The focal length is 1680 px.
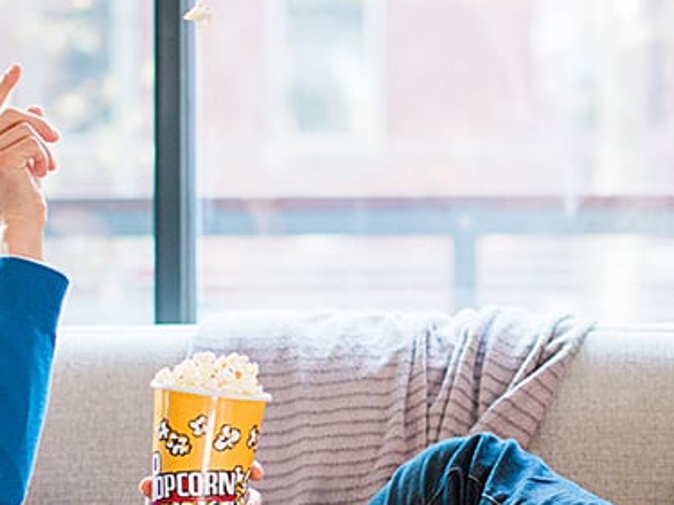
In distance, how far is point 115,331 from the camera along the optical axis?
2.32 metres

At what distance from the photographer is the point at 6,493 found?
1596 millimetres

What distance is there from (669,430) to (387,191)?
4.28 ft

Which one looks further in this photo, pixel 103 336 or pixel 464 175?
pixel 464 175

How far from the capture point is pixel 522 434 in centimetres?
207

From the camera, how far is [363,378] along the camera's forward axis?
213 centimetres

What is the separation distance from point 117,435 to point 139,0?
1.14m

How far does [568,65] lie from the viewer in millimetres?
3265

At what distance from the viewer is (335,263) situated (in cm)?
325

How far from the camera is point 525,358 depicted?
2143 millimetres

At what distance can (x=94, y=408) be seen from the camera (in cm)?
217

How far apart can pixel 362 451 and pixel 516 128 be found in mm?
1367

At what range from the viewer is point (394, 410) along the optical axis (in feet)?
6.92

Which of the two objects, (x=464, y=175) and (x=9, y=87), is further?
(x=464, y=175)

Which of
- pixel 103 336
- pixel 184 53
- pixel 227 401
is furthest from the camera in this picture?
pixel 184 53

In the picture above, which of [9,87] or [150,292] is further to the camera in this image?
[150,292]

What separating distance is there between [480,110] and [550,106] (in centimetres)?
14

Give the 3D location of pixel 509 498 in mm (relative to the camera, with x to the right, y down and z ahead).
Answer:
(185, 265, 1787)

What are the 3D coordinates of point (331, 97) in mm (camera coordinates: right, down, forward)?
(-10, -316, 3462)

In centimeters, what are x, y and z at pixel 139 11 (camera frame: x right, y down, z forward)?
(-35, -43, 306)

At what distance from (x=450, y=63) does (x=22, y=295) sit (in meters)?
1.89

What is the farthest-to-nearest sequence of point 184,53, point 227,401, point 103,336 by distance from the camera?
point 184,53 → point 103,336 → point 227,401

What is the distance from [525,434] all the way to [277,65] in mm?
1557
